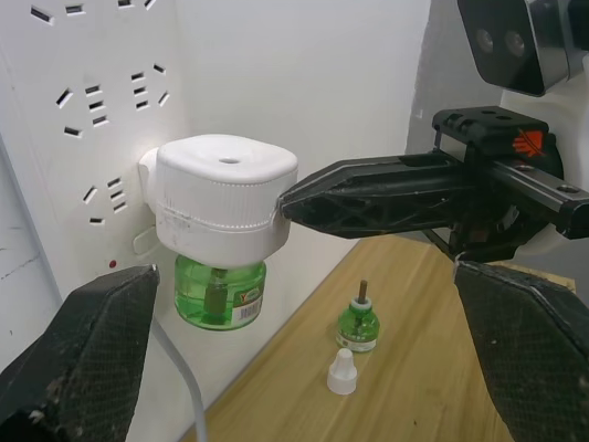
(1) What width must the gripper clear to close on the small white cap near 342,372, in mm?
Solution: About 26 mm.
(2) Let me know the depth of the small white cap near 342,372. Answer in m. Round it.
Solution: Approximately 0.40 m.
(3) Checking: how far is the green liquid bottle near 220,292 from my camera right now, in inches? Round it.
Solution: I'd estimate 7 in.
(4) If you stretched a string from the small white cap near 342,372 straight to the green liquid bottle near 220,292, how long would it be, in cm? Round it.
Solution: roughly 24 cm
